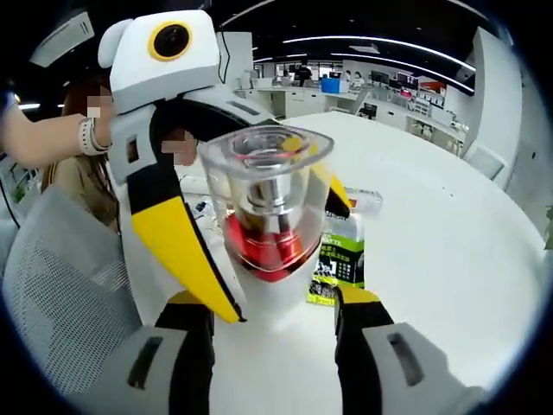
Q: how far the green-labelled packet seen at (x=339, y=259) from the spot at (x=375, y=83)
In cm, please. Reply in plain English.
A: distance from the green-labelled packet seen at (x=339, y=259) to the spot at (x=375, y=83) is roughly 526.5 cm
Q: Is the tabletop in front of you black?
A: No, the tabletop is white.
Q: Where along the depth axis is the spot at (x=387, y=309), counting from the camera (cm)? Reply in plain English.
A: Looking through the camera, the spot at (x=387, y=309) is about 14.5 cm away.
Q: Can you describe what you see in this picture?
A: A clear container with a silver and red inside is held above a white table by a white, black and yellow gripper, with a green and black packet on the table, a mesh chair to the left and an office-like room behind.
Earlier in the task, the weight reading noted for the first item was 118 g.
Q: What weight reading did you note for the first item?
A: The weight reading noted for the first item was 118 g.
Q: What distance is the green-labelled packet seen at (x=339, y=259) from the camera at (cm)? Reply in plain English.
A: In camera coordinates, the green-labelled packet seen at (x=339, y=259) has a depth of 19.9 cm.
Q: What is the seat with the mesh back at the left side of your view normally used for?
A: It is a chair, normally used for sitting on.
